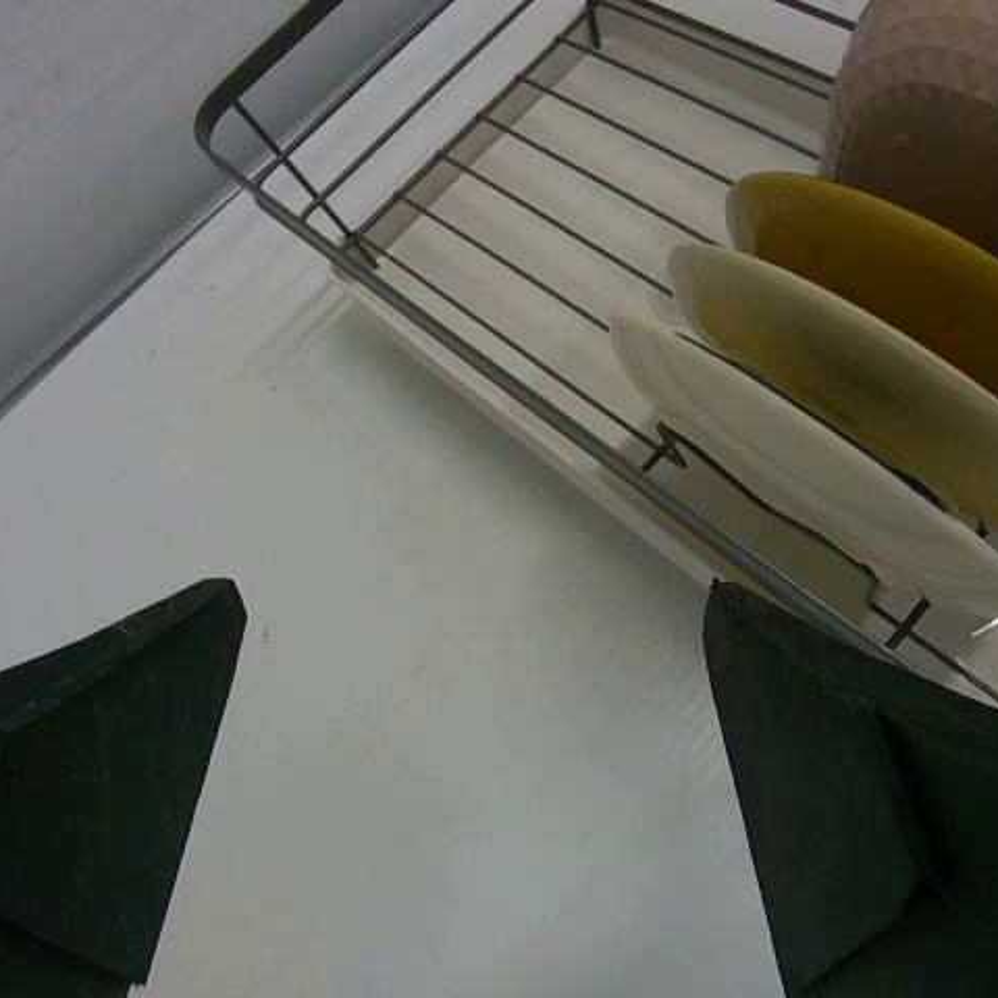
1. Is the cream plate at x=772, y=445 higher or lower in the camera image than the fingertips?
Higher
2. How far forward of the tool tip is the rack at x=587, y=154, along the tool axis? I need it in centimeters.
33.5 centimeters
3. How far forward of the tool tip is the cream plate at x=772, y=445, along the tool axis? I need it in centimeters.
6.1 centimeters
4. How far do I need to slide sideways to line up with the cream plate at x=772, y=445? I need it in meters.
Right 0.076 meters
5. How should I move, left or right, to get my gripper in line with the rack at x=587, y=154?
Right
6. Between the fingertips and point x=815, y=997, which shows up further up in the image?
The fingertips
